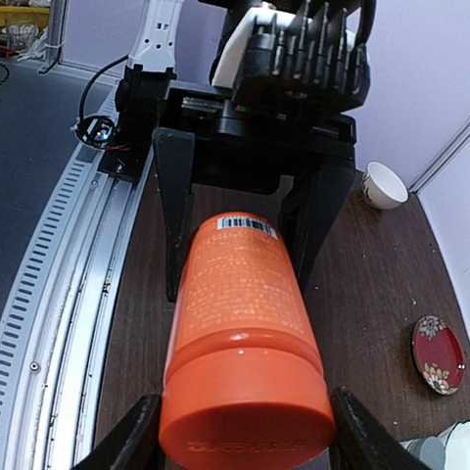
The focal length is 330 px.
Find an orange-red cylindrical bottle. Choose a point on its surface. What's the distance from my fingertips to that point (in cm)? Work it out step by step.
Where the fingertips would meet: pixel (247, 410), depth ≈ 9.2 cm
Orange-red cylindrical bottle: pixel (247, 405), depth ≈ 6.9 cm
Forward = object depth - fingertip depth = 6.9 - 9.2 = -2.3 cm
Right of the fingertips ≈ 0.0 cm
Down from the fingertips ≈ -1.5 cm
Distance = √(forward² + right² + down²) = √((-2.3)² + 0.0² + (-1.5)²) = 2.7 cm
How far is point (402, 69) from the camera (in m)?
0.626
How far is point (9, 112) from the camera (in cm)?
46.7
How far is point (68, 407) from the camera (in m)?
0.279
